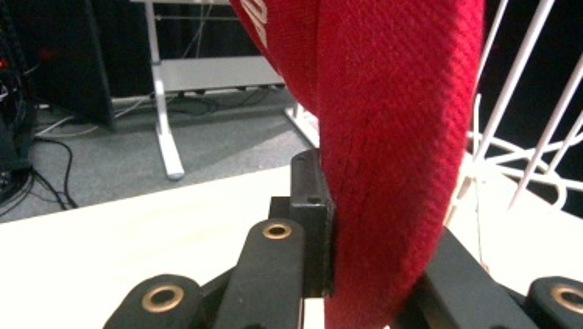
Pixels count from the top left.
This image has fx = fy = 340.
Given the point at (x=123, y=56) and the point at (x=136, y=172), return the one closer to the camera. Format: JSON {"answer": "point at (x=136, y=172)"}
Given the point at (x=223, y=237) and the point at (x=81, y=39), return the one farther from the camera. Format: JSON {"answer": "point at (x=81, y=39)"}
What is the distance between the camera and the point at (x=346, y=265) (m)? Format: JSON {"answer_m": 0.08}
Straight-line distance, the point at (x=127, y=169) to the point at (x=346, y=265) (m)? Format: JSON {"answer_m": 1.55}
Work out how much farther the point at (x=127, y=169) lies from the camera than the point at (x=498, y=306) does. [m] Format: JSON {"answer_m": 1.41}
How far is the point at (x=136, y=172) located from the point at (x=498, y=306) (m)? Format: JSON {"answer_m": 1.56}
